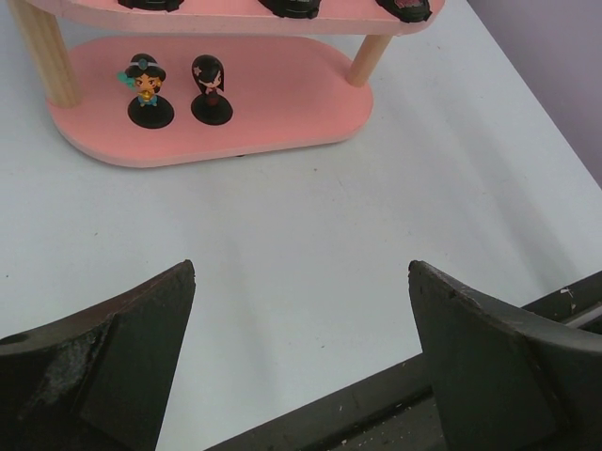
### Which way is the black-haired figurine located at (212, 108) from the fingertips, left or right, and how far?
Roughly 10.3 centimeters to the left for the black-haired figurine located at (212, 108).

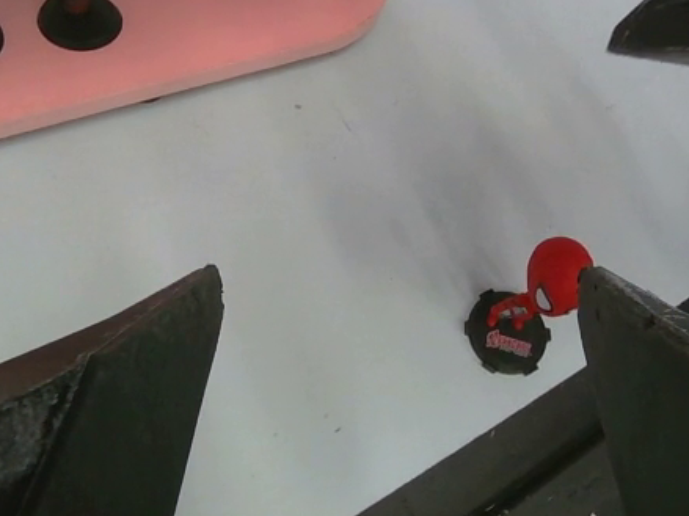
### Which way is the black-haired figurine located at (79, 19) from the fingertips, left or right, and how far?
Roughly 19.5 centimeters to the left for the black-haired figurine located at (79, 19).

